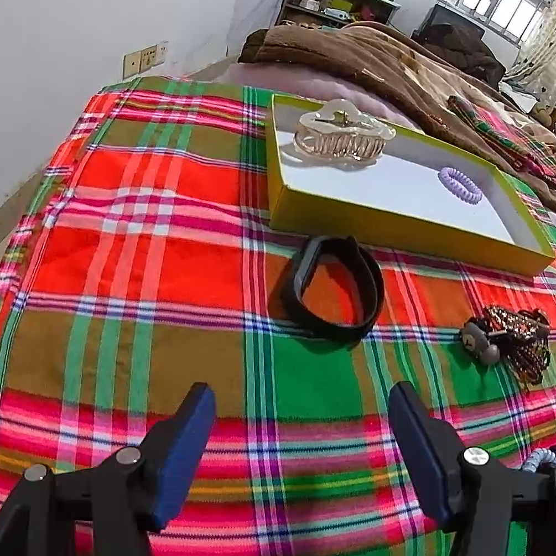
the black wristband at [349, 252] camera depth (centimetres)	20.4
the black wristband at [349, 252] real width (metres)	0.054
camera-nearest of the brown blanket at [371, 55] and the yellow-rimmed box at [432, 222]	yellow-rimmed box
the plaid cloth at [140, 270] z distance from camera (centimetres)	16.1
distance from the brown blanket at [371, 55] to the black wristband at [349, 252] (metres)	0.577
